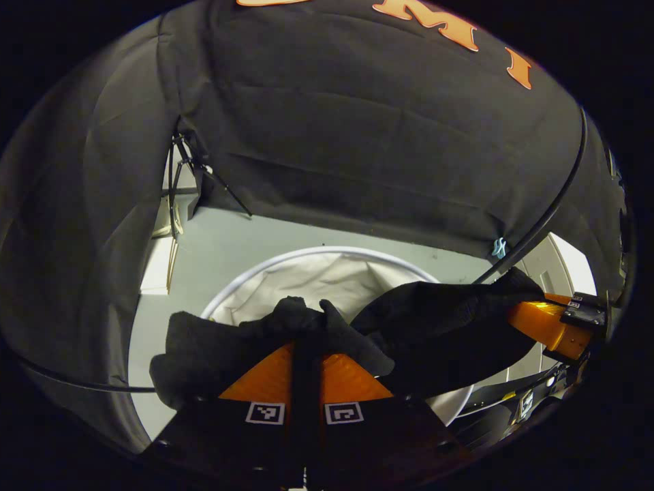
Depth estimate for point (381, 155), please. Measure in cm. around 71.1 cm
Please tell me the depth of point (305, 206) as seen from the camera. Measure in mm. around 949 mm
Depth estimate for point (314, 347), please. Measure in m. around 0.122 m
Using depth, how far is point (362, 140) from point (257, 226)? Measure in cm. around 59.7 cm
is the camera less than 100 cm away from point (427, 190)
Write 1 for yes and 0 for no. 1
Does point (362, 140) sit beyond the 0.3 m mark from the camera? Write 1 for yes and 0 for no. 1
